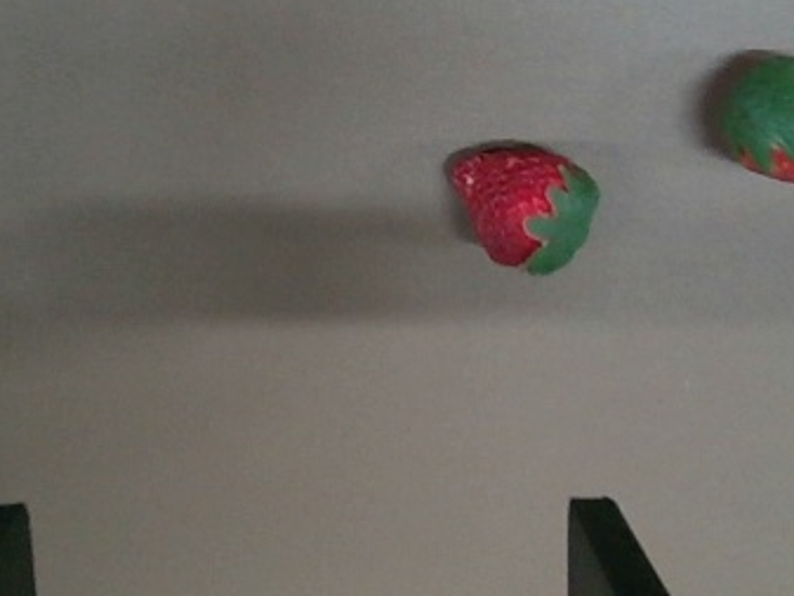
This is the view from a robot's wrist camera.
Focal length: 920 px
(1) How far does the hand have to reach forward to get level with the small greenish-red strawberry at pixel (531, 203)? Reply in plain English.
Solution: 5.7 cm.
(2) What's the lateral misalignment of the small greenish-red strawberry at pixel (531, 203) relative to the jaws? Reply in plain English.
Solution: 5.1 cm right.
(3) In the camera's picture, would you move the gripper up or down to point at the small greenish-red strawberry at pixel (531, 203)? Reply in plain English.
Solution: Up.
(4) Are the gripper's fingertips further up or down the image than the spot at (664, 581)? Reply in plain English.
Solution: In the image, the gripper's fingertips appear further up.
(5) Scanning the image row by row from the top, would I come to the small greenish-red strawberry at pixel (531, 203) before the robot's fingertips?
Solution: Yes.
